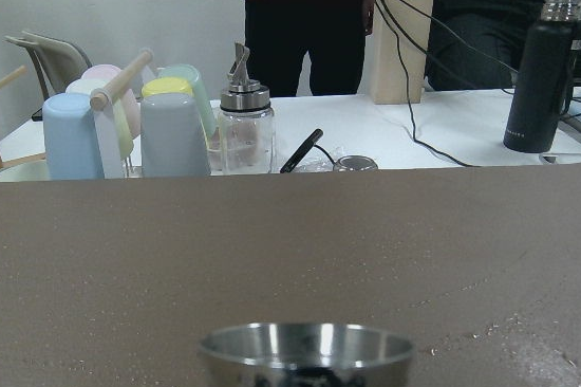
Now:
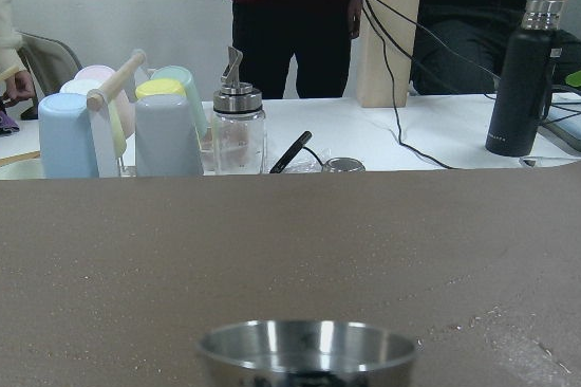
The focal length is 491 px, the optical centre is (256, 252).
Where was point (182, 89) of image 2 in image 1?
[189, 87]
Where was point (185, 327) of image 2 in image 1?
[185, 335]
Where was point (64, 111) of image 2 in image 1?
[69, 111]
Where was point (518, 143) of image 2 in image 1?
[537, 139]
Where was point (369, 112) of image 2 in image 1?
[382, 109]
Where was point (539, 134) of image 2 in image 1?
[559, 130]
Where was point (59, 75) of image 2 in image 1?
[69, 75]
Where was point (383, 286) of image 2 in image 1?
[395, 291]
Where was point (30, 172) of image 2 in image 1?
[36, 174]
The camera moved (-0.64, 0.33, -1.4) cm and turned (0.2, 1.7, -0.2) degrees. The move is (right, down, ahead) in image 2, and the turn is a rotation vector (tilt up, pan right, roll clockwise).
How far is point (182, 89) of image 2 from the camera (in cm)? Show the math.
Match in image 1: (189, 87)
Lens distortion: small
Without the rotation = (189, 87) rotated by (-0.2, -1.7, 0.2) degrees = (175, 88)
Disparity in x = 175 - 182 = -7 px, too small to triangulate
Depth by eye ≈ 56.5 cm
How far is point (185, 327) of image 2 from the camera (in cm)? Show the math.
Match in image 1: (185, 335)
Lens distortion: small
Without the rotation = (185, 335) rotated by (-0.2, -1.7, 0.2) degrees = (170, 337)
Disparity in x = 170 - 185 = -15 px
Pixels from centre = 170 - 256 = -86 px
Depth = (focal length * move right - pixels from centre * move ahead) / disparity = (491 * (-0.64) - (-86) * (-1.4)) / (-15) = (-314.24 - 120.4) / (-15) = -434.64 / (-15) = 29.0 cm
